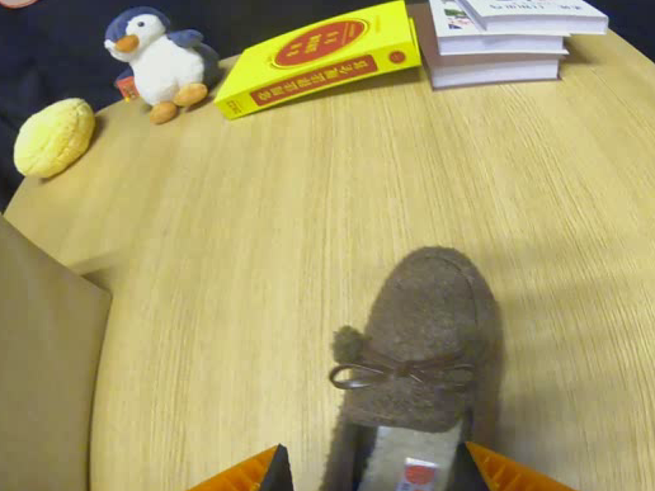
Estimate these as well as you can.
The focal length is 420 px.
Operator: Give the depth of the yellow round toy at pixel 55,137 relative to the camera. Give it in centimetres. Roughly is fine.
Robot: 58 cm.
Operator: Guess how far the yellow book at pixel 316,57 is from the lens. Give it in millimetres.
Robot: 455 mm.
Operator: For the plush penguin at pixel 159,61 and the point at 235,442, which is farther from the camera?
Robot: The plush penguin at pixel 159,61.
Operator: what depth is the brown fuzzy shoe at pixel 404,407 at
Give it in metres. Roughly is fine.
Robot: 0.18 m.
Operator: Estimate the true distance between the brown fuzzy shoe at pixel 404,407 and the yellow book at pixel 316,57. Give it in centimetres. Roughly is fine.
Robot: 45 cm.
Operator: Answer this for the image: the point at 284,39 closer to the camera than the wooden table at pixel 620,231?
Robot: No.
